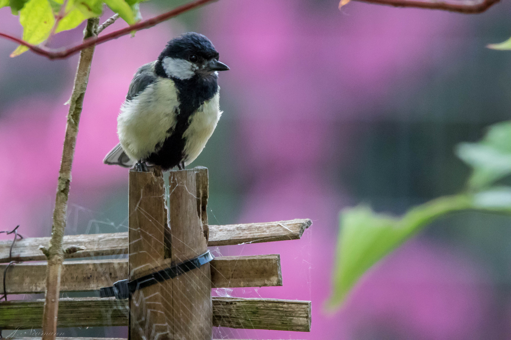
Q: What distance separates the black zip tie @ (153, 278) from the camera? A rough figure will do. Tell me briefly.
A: The black zip tie @ (153, 278) sits about 45 cm away.
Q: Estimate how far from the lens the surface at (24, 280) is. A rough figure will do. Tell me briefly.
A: Maybe 48 cm.
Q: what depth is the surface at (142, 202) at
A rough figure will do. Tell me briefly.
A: It's about 46 cm away.
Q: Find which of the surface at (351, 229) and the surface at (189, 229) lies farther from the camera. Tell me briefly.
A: The farther one is the surface at (189, 229).
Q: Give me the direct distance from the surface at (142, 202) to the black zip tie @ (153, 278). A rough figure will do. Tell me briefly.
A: Approximately 6 cm.
